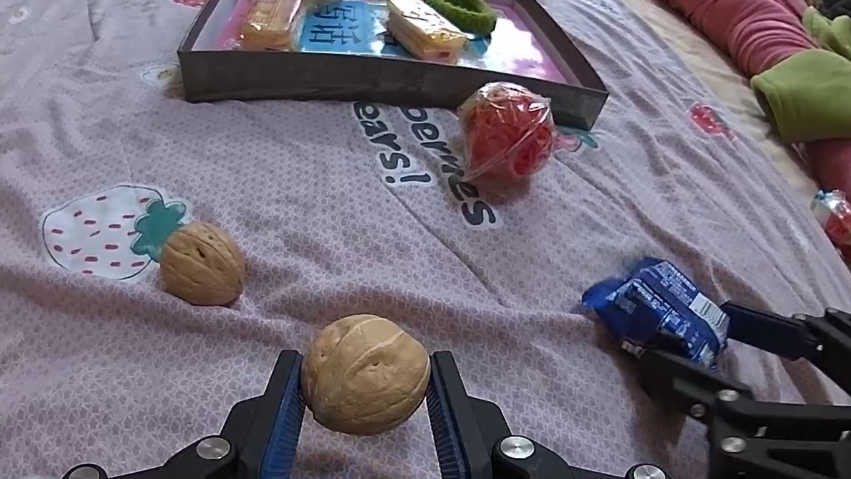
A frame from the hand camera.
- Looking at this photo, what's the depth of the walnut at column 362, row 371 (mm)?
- approximately 101mm
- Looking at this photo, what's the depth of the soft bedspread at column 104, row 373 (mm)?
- approximately 135mm
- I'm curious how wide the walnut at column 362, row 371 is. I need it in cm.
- approximately 3.1cm
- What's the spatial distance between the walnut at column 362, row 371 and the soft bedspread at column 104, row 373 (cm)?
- approximately 10.2cm
